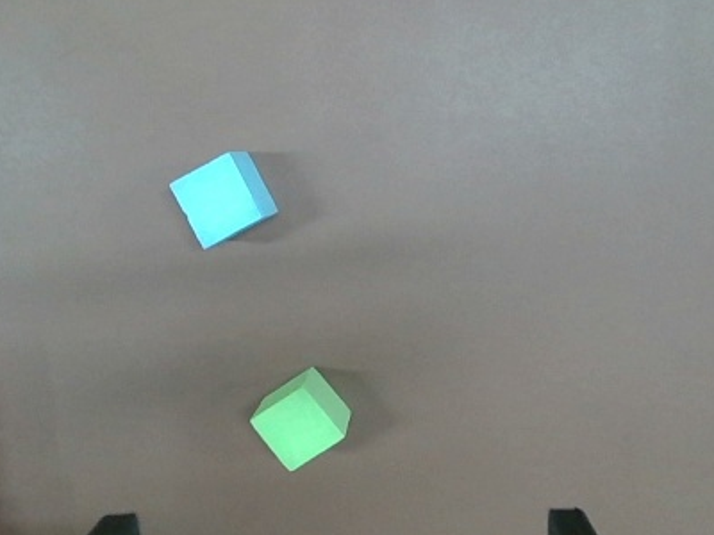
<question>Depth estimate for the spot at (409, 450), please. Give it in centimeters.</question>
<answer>66.1 cm.</answer>
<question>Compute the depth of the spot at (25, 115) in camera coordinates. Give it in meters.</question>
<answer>The spot at (25, 115) sits about 0.646 m away.</answer>
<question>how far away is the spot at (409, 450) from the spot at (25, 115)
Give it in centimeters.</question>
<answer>About 47.4 cm.</answer>
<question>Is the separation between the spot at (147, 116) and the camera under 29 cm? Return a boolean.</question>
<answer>false</answer>
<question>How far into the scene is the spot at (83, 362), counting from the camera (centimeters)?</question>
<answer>It's roughly 68.1 cm from the lens.</answer>
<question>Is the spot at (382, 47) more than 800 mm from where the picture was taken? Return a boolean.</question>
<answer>false</answer>
